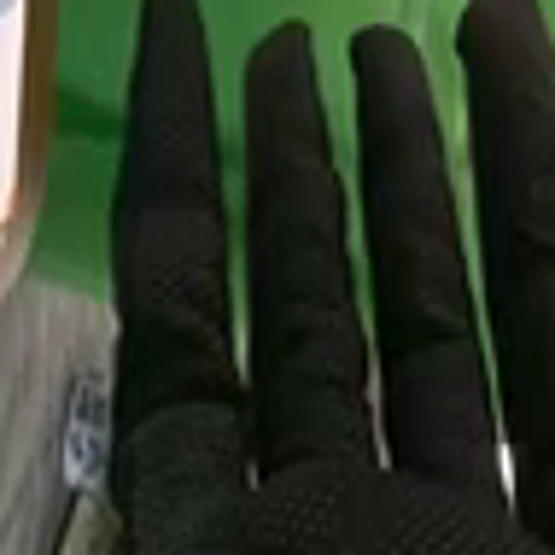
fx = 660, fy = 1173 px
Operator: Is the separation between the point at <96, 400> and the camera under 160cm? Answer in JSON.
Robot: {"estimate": false}
